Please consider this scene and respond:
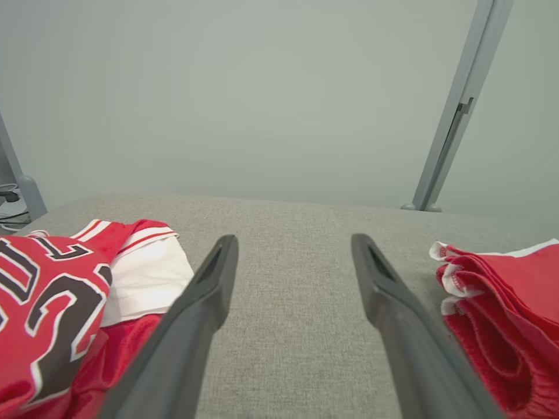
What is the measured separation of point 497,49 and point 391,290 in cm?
71.6

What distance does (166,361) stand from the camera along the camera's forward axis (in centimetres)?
6.1

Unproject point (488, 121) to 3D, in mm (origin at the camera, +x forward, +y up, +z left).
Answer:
(610, 201, -472)

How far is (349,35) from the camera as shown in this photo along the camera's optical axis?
0.551 meters

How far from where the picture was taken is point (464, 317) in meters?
0.205

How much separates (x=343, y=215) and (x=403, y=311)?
32.2cm

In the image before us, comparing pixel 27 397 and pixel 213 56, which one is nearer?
pixel 27 397

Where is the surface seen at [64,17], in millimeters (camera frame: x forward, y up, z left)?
(558, 362, 405)

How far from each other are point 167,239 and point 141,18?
48.9 cm

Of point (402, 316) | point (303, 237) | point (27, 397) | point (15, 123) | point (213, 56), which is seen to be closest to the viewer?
point (402, 316)

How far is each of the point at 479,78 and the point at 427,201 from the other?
0.297m

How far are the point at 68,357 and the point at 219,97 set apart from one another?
575 millimetres

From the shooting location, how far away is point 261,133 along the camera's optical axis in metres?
0.650

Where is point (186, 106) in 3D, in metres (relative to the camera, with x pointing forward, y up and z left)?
(0.631, 0.218, 0.197)

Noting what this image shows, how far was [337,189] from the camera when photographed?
703mm

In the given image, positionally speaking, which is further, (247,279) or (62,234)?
(62,234)

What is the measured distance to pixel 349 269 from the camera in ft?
0.902

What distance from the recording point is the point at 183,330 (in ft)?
0.224

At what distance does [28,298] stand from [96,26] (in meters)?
0.594

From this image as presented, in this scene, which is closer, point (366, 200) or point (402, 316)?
point (402, 316)

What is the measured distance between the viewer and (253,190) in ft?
2.352

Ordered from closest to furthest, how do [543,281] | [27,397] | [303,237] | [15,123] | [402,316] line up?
[402,316]
[27,397]
[543,281]
[303,237]
[15,123]

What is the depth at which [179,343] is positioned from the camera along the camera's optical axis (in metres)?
0.065
